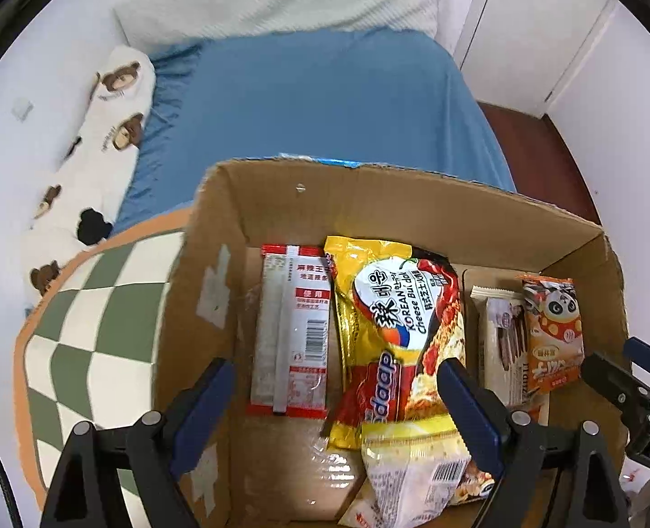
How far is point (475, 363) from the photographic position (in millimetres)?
198

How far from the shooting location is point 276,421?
181mm

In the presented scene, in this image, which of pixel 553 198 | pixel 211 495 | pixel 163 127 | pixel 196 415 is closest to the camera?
pixel 196 415

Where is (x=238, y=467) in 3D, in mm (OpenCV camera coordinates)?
(-69, 154, 166)

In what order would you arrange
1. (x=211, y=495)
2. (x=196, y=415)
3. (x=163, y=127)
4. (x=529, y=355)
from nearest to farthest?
(x=196, y=415)
(x=211, y=495)
(x=529, y=355)
(x=163, y=127)

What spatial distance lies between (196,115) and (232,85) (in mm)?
165

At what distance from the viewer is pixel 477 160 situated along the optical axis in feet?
2.134

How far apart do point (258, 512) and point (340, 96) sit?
92.4 cm

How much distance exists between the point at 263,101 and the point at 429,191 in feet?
2.570

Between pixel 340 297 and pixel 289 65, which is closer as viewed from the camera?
pixel 340 297

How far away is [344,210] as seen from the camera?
186 mm

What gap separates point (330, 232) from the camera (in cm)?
21.2

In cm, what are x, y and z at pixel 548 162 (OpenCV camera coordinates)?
(139.3, -68.0, 126.3)

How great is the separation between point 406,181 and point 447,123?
721 millimetres

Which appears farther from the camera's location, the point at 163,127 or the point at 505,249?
the point at 163,127

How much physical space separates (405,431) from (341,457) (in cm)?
6.3

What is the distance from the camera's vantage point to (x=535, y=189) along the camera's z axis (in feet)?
3.875

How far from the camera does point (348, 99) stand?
2.416 ft

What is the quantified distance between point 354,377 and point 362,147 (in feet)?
2.062

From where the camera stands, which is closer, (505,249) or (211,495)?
(211,495)

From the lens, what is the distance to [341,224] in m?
0.201

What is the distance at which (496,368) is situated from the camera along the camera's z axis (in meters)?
0.182

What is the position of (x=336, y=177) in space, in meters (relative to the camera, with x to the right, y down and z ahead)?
(0.006, -0.050, 0.156)
